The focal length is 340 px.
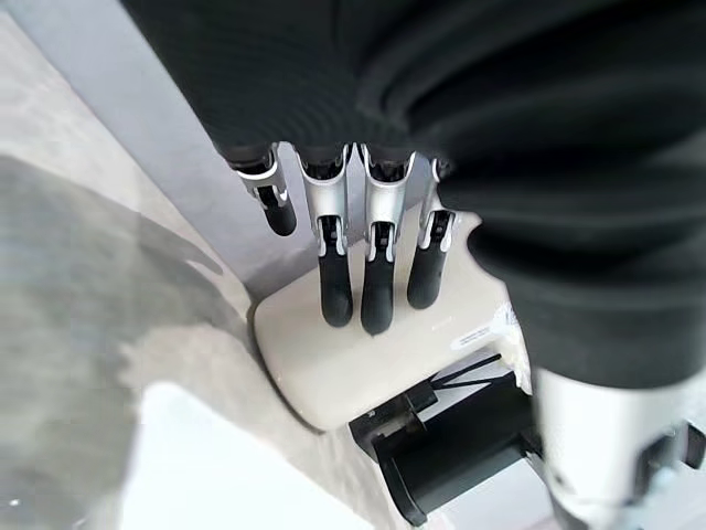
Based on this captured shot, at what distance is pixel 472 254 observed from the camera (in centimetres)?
6.9

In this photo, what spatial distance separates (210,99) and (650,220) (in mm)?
70

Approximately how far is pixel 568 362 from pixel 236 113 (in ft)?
0.247

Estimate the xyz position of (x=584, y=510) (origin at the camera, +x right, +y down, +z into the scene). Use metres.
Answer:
(0.052, 0.052, 0.081)

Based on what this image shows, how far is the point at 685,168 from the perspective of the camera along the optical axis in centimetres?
3.7

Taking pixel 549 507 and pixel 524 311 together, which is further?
pixel 549 507

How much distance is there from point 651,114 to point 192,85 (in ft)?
0.220

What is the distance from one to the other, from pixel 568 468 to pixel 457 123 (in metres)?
0.078

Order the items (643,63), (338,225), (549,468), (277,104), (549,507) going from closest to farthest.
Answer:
(643,63) → (277,104) → (549,468) → (338,225) → (549,507)

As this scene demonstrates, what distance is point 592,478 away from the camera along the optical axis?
2.96 inches

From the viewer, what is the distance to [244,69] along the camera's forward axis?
5.4cm

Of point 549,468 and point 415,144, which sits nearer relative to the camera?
point 415,144

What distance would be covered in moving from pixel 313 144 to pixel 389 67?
0.025 meters

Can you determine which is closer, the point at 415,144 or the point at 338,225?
the point at 415,144

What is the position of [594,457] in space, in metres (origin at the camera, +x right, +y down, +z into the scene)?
(0.048, 0.035, 0.072)

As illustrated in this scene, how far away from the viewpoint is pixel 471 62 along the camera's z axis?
4.3 cm

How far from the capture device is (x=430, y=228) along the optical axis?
0.439 feet

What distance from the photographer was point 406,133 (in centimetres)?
6.0

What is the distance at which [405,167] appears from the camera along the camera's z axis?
11.1cm

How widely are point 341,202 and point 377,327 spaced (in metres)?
0.055

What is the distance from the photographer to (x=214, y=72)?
2.20 inches

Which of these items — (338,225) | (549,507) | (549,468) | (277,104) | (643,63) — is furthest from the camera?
(549,507)

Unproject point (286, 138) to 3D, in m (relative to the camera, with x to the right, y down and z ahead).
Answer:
(-0.015, -0.030, 0.070)
